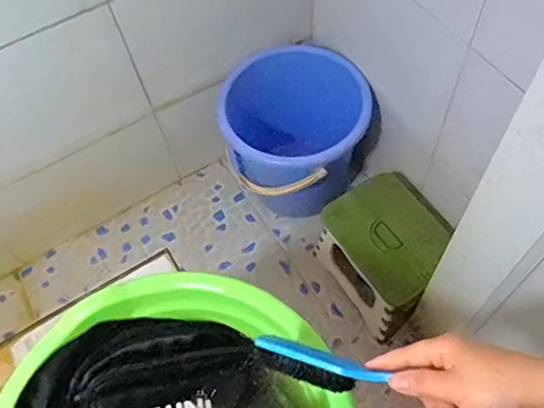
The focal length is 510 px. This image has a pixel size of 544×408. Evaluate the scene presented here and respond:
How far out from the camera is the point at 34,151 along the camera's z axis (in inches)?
42.38

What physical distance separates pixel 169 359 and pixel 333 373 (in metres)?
0.242

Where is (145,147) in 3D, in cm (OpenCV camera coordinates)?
(-30.4, -13.7, 122.3)

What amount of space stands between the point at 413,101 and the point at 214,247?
58.1 centimetres

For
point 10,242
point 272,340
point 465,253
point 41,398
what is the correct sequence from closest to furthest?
1. point 272,340
2. point 41,398
3. point 465,253
4. point 10,242

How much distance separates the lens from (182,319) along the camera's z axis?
0.631 metres

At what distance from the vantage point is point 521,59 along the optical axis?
27.62 inches

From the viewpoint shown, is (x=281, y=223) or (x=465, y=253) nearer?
(x=465, y=253)

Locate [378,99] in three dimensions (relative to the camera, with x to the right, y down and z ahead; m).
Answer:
(0.225, -0.219, 1.065)

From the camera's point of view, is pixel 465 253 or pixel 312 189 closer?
pixel 465 253

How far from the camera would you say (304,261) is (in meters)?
1.206

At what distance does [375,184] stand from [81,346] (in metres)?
0.673

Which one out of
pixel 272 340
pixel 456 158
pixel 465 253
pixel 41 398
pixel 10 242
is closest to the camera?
pixel 272 340

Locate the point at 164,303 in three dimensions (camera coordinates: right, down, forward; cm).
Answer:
(-12.9, 11.9, 60.9)

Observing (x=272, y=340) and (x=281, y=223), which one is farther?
(x=281, y=223)

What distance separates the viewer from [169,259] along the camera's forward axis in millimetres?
1240

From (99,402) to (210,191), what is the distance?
80.4 cm

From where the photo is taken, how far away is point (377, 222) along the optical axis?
1032 mm

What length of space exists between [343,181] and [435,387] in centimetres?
84.1

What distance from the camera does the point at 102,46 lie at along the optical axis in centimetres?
96.3

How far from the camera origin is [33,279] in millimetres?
1214

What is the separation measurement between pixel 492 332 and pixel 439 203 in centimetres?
39.3

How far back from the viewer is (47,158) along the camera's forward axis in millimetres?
1105
